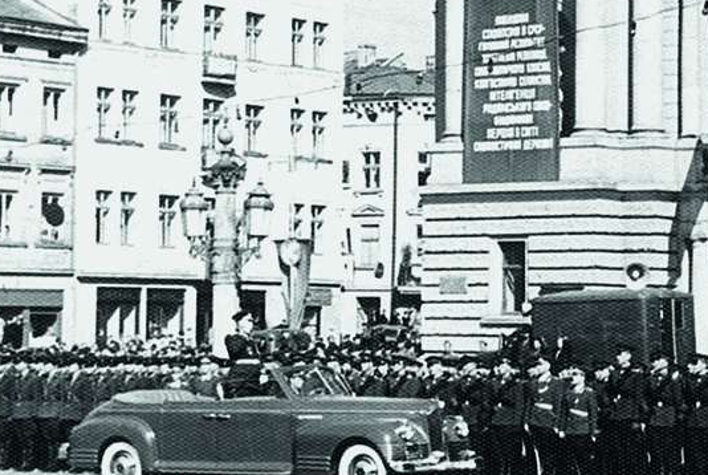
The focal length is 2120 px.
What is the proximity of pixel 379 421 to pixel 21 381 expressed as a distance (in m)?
7.42

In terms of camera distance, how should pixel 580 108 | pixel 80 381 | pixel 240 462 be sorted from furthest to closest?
pixel 580 108 > pixel 80 381 > pixel 240 462

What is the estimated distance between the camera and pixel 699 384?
84.1 feet

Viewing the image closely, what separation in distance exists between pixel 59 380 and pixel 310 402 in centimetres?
600

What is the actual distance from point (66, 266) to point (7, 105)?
5.41 metres

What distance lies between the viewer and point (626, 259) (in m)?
44.3

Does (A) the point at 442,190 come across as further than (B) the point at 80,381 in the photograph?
Yes

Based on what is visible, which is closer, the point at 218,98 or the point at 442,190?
the point at 442,190

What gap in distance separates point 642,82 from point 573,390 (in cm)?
1942

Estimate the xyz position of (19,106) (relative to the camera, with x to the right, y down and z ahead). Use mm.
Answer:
(-10324, -4023, 64972)

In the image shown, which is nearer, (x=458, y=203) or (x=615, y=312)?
(x=615, y=312)

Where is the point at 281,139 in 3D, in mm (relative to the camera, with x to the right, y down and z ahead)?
(-2483, -3348, 72762)

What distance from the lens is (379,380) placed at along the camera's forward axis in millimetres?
27647

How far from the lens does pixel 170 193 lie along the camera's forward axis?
6943cm

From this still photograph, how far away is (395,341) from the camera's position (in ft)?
134

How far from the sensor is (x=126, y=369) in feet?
94.8

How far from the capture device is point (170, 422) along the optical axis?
81.5 ft

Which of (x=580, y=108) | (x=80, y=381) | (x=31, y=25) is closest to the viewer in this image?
(x=80, y=381)

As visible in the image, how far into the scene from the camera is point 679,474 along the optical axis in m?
26.2

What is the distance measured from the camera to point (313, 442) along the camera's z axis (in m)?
24.1

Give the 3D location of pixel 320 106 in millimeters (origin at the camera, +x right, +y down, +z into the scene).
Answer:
(-1186, -4583, 74338)

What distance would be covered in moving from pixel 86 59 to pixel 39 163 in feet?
12.3

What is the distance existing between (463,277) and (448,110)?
369cm
